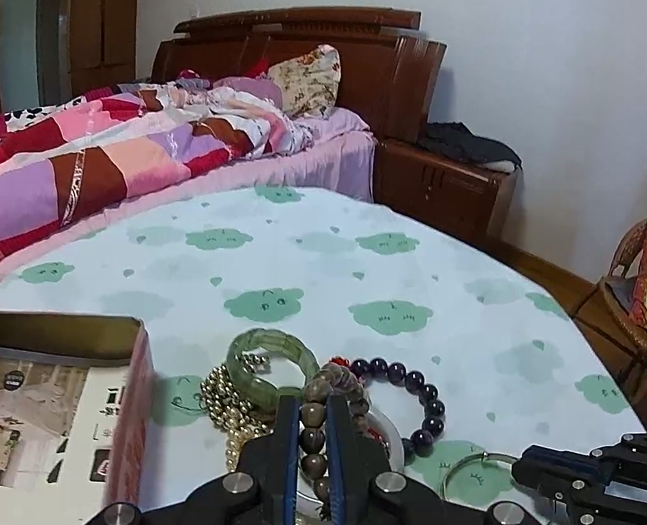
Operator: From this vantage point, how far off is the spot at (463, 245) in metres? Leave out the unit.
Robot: 0.43
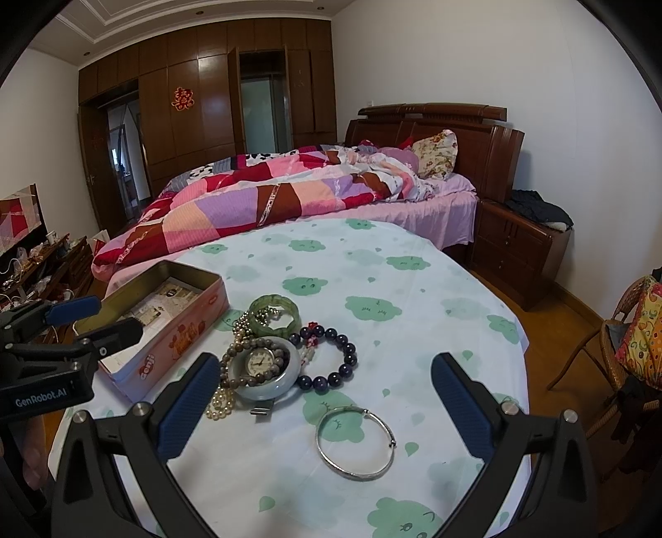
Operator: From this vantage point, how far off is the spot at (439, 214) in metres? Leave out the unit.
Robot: 1.15
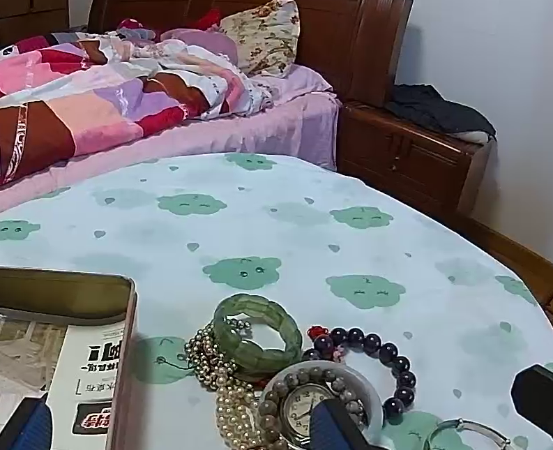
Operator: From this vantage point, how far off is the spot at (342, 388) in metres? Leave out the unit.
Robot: 0.23
